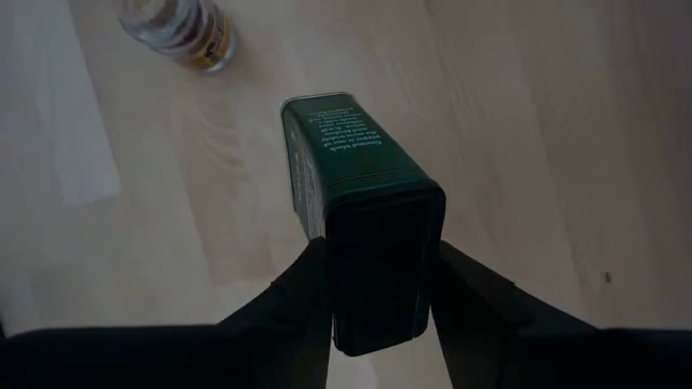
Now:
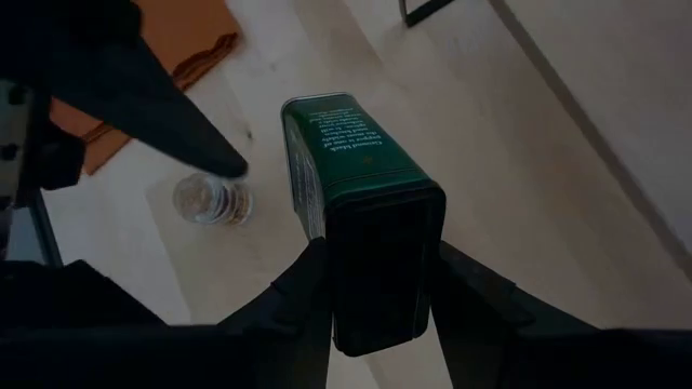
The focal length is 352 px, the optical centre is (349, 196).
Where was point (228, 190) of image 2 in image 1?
[204, 10]
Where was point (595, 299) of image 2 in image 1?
[647, 264]
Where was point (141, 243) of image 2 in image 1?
[53, 67]
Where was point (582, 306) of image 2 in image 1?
[629, 269]
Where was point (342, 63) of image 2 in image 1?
out of view
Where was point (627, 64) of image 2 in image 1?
out of view
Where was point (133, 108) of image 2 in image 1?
moved
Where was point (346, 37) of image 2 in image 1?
out of view
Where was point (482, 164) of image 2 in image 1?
[569, 66]
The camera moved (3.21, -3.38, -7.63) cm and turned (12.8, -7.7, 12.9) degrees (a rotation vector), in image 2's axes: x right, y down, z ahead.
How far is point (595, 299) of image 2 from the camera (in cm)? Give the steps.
Same point in image 1: (647, 264)
Lens distortion: small
Without the rotation = (647, 264) rotated by (-12.8, 7.7, -12.9) degrees = (779, 276)
Parallax in x = 779 − 595 = 184 px
Pixels from centre = 779 − 349 = 430 px
Depth = (focal length × move right − pixels from centre × move ahead) / parallax = (352 × 3.21 − 430 × (-7.63)) / 184 = (1129.92 − (-3280.9)) / 184 = 4410.82 / 184 = 24.0 cm
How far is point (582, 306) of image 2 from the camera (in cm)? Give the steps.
Same point in image 1: (629, 269)
Lens distortion: small
Without the rotation = (629, 269) rotated by (-12.8, 7.7, -12.9) degrees = (758, 286)
Parallax in x = 758 − 582 = 176 px
Pixels from centre = 758 − 349 = 409 px
Depth = (focal length × move right − pixels from centre × move ahead) / parallax = (352 × 3.21 − 409 × (-7.63)) / 176 = (1129.92 − (-3120.67)) / 176 = 4250.59 / 176 = 24.2 cm
